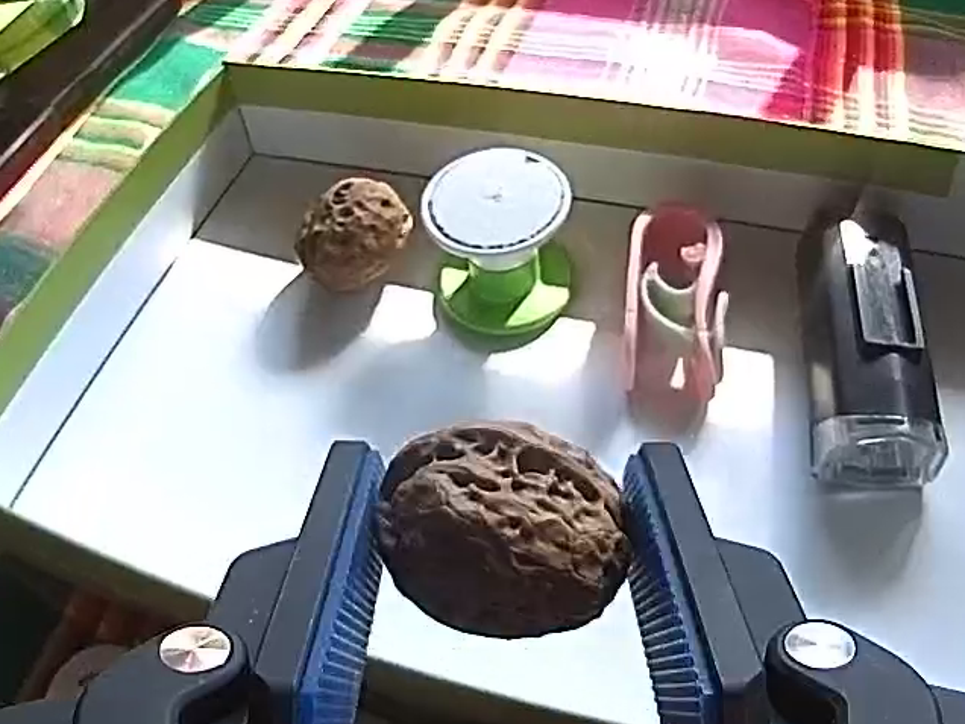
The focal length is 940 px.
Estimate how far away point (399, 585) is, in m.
0.108
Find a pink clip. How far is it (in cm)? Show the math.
Pixel: (672, 248)
Edge pixels: (625, 300), (725, 305)
Span in pixels = sqrt((725 - 625)^2 + (305 - 300)^2) = 100 px
True span ≈ 2.3 cm
Depth = focal length * true span / span in pixels = 940 * 2.3 / 100 = 21.6 cm
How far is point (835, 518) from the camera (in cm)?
18.0
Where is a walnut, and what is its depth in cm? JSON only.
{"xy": [496, 528], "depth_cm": 9.9}
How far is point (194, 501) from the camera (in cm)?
19.8
